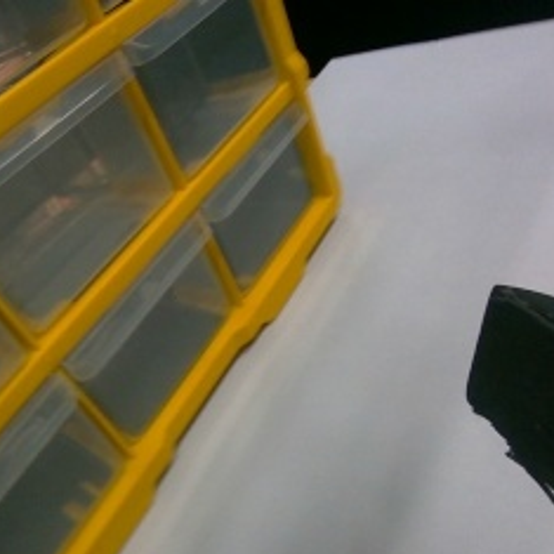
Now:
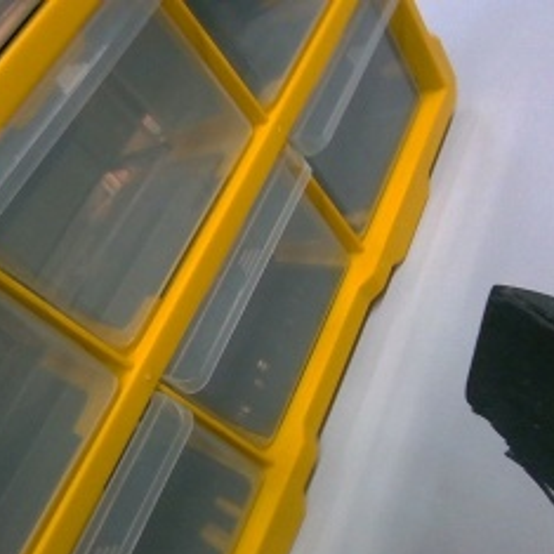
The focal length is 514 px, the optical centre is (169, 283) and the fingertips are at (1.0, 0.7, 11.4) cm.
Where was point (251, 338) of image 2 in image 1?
[137, 352]
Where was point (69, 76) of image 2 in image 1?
[43, 123]
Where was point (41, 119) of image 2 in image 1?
[15, 148]
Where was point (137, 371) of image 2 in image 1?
[42, 353]
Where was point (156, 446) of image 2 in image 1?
[43, 415]
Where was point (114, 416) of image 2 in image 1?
[15, 384]
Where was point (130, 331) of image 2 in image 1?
[44, 322]
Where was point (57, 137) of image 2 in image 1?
[24, 163]
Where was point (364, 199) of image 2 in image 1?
[252, 266]
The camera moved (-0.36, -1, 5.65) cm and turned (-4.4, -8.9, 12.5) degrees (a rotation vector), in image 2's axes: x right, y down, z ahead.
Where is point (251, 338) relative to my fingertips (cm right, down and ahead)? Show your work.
In image 1: (137, 352)
Lens distortion: small
Without the rotation = (137, 352) rotated by (4.4, 8.9, -12.5) degrees = (228, 309)
Disparity in y = 309 − 338 = -29 px
Pixels from centre = 309 − 283 = 26 px
Depth = (focal length × move down − pixels from centre × move ahead) / disparity = (514 × (-1) − 26 × 5.65) / (-29) = (-514 − 146.9) / (-29) = -660.9 / (-29) = 22.8 cm
Right of the camera = (x − centre x) × depth / focal length = (251 − 169) × 22.8 / 514 = 3.6 cm
Down from the camera = (y − centre y) × depth / focal length = (338 − 283) × 22.8 / 514 = 2.4 cm
From the fingertips = (right, down, depth) − fingertips = (3.6, 2.4, 22.8) − (1.0, 0.7, 11.4) = (2.6, 1.7, 11.4) cm
Would closing now pinch that exact spot? no
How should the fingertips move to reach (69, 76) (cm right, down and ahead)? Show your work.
In image 1: (43, 123)
Lens distortion: small
Without the rotation = (43, 123) rotated by (4.4, 8.9, -12.5) degrees = (87, 107)
Disparity in y = 107 − 76 = 31 px
Pixels from centre = 107 − 283 = -176 px
Depth = (focal length × move down − pixels from centre × move ahead) / disparity = (514 × (-1) − (-176) × 5.65) / 31 = (-514 − (-994.4)) / 31 = 480.4 / 31 = 15.5 cm
Right of the camera = (x − centre x) × depth / focal length = (69 − 169) × 15.5 / 514 = -3.0 cm
Down from the camera = (y − centre y) × depth / focal length = (76 − 283) × 15.5 / 514 = -6.2 cm
From the fingertips = (right, down, depth) − fingertips = (-3.0, -6.2, 15.5) − (1.0, 0.7, 11.4) = (-4.0, -6.9, 4.1) cm
Would closing now pinch that exact spot? no
